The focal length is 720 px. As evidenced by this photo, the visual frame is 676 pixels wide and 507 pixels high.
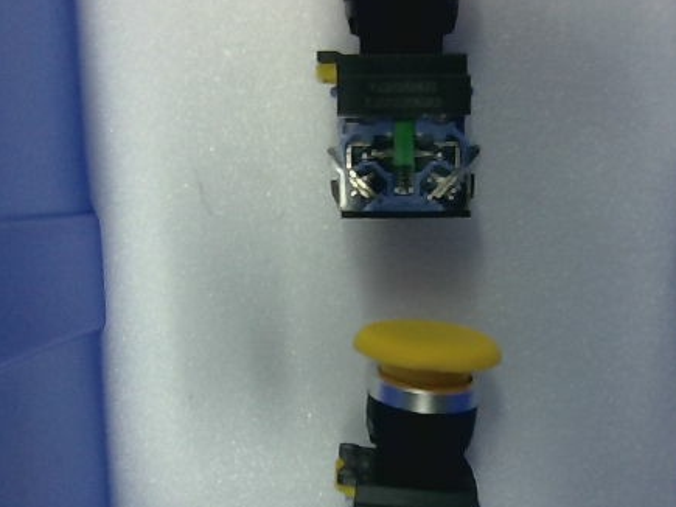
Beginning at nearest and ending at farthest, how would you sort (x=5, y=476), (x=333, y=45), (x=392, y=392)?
(x=5, y=476)
(x=392, y=392)
(x=333, y=45)

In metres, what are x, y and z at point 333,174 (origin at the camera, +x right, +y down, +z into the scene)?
(-0.001, -0.020, 0.182)

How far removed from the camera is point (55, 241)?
0.609ft

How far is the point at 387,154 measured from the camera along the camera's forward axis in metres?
0.177

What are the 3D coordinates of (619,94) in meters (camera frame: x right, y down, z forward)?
(0.079, -0.045, 0.201)

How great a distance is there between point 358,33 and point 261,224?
2.37 inches

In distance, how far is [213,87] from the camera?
0.207 m

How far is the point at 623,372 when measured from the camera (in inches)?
8.10

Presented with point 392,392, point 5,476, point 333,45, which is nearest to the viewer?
point 5,476

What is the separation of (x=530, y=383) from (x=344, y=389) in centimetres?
5.5

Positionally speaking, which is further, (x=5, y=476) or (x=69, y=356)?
(x=69, y=356)

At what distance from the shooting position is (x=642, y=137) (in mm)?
201

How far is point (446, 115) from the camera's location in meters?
0.175

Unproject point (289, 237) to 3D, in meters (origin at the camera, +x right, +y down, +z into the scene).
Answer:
(-0.014, -0.005, 0.209)

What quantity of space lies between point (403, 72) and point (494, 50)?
0.141 ft

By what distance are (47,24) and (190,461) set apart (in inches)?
4.97

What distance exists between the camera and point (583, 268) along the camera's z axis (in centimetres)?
20.5

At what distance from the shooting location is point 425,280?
20.8 centimetres

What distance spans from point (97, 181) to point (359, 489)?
4.45 inches

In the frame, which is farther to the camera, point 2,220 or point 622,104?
point 622,104

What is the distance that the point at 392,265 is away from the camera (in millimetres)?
208

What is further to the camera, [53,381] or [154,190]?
[154,190]
